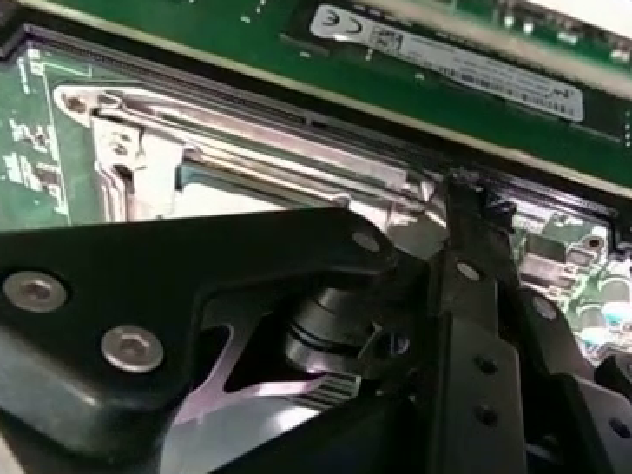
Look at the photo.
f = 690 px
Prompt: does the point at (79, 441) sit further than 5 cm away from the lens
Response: Yep.

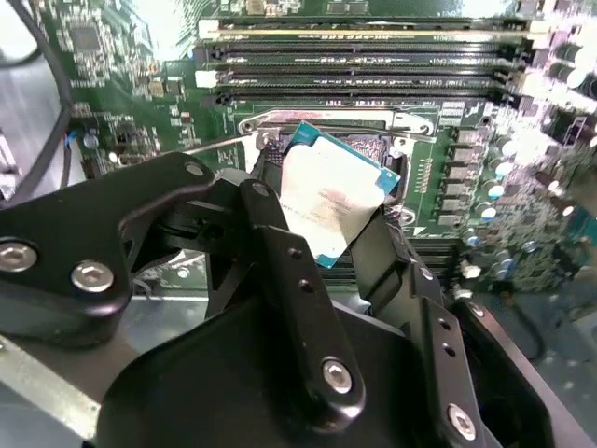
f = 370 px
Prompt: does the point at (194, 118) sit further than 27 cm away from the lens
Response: Nope.

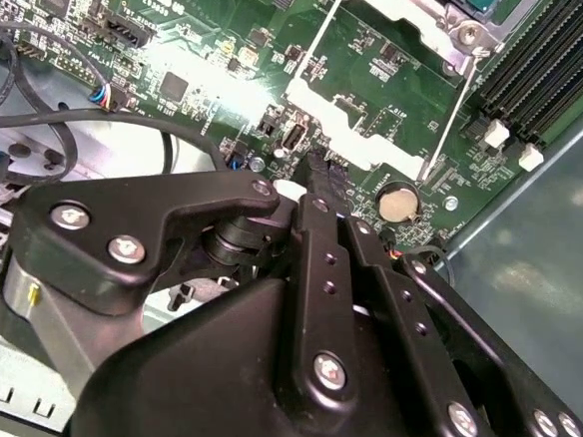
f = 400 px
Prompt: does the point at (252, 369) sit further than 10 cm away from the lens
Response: Nope.

